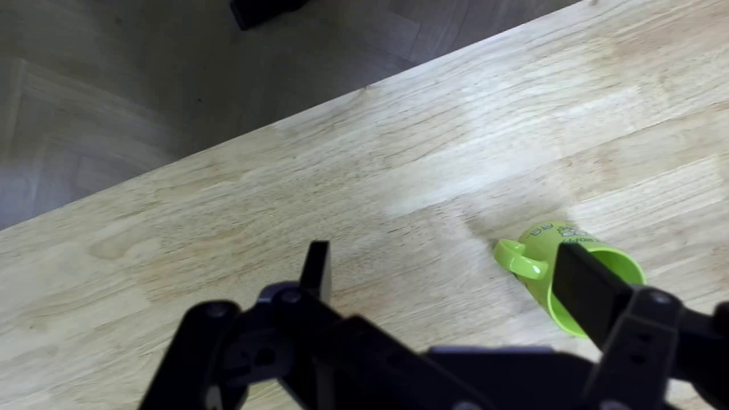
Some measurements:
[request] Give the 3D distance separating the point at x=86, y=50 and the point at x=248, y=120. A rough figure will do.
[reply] Around 44 centimeters
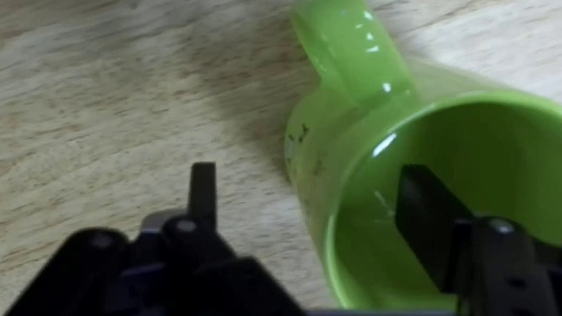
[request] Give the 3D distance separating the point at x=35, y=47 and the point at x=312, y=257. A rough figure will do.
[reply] Around 16 centimeters
